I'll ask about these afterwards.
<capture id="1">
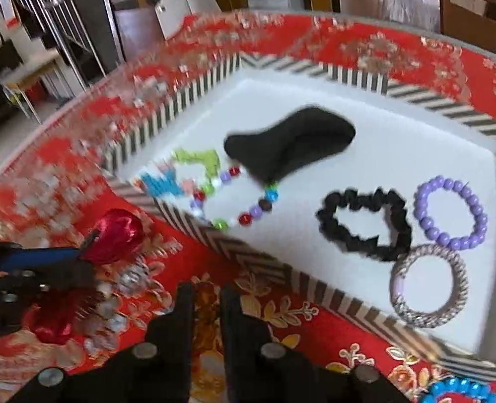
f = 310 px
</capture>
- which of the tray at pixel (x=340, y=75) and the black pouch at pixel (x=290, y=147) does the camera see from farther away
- the tray
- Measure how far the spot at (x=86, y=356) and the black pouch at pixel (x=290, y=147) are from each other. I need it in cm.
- around 21.1 centimeters
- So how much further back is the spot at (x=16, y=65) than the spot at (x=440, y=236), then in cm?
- around 223.3 centimeters
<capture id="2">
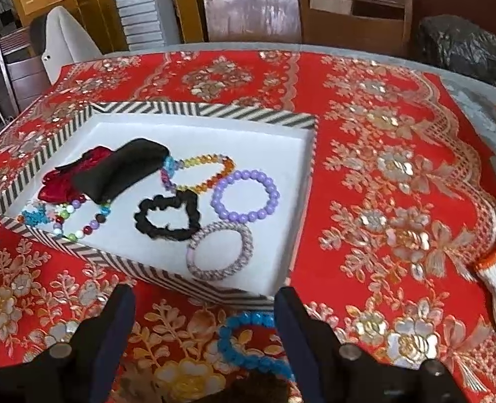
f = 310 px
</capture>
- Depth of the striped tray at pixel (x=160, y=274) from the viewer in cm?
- around 21.4 centimeters
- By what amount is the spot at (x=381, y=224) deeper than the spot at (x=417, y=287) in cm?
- around 4.8 centimeters
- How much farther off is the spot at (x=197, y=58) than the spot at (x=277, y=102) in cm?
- around 14.1 centimeters
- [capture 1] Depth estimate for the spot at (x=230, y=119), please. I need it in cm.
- around 31.4 centimeters
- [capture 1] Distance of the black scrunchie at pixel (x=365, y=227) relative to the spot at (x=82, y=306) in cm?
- around 21.5 centimeters
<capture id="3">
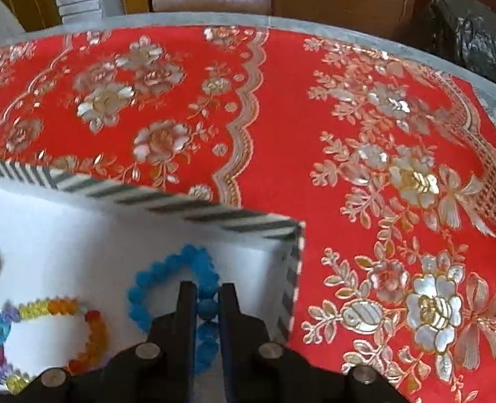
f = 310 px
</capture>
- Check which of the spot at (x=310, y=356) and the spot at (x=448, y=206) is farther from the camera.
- the spot at (x=448, y=206)
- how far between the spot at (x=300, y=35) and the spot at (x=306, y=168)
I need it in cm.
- around 23.2 centimeters
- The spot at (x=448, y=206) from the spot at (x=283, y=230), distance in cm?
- around 15.4 centimeters
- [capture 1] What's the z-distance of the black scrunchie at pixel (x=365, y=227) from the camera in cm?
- around 20.5 centimeters
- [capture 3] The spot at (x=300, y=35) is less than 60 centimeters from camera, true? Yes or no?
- yes
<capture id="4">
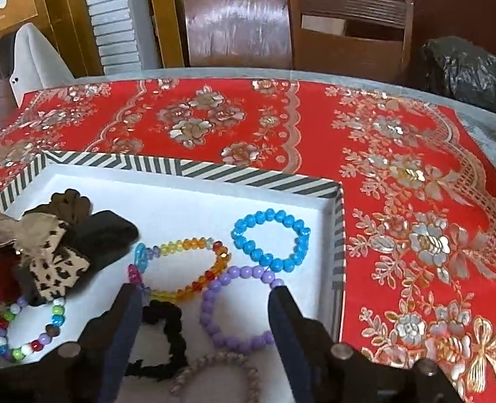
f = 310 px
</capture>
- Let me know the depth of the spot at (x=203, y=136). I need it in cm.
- around 37.7 centimeters
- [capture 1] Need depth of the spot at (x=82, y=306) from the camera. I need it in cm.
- around 19.3 centimeters
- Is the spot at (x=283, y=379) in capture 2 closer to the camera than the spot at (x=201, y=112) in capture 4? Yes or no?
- yes
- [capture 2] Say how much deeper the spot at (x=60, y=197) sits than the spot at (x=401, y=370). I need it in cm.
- around 21.6 centimeters
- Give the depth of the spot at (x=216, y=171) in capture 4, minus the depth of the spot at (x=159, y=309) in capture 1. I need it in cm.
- 8.8 centimeters
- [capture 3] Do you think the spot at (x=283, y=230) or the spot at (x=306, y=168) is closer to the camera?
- the spot at (x=283, y=230)
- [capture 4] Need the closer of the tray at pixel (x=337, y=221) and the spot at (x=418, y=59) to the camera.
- the tray at pixel (x=337, y=221)
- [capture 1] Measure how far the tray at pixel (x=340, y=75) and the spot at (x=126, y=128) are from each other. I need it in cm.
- around 25.7 centimeters
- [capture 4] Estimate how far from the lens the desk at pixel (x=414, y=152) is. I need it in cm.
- around 35.9 centimeters
